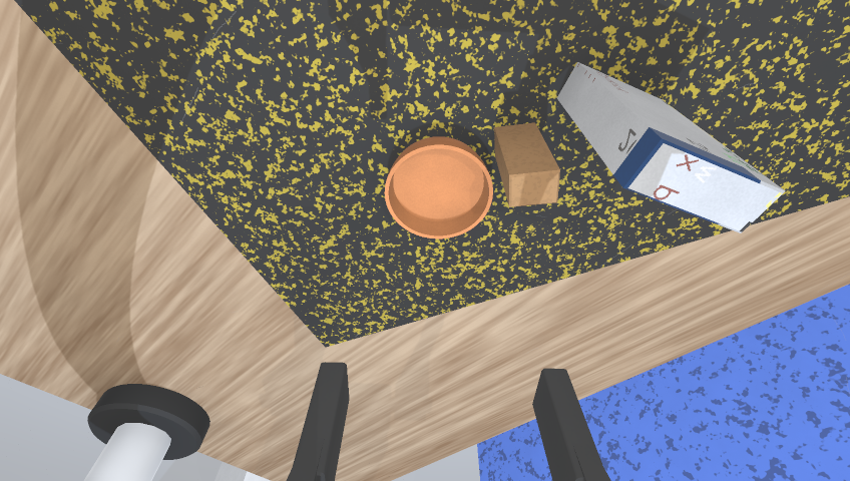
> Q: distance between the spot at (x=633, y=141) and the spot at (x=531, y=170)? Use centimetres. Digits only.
4.2
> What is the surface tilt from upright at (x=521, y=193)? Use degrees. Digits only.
90
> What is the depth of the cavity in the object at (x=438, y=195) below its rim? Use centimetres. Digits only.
1.1
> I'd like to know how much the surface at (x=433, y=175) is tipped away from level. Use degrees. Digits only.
0
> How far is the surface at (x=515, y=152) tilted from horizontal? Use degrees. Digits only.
90
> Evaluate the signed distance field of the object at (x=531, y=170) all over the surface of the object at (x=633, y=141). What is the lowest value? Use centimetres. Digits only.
1.4
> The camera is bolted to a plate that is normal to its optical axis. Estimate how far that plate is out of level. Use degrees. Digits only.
37
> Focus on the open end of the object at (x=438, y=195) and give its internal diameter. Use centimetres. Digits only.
5.0
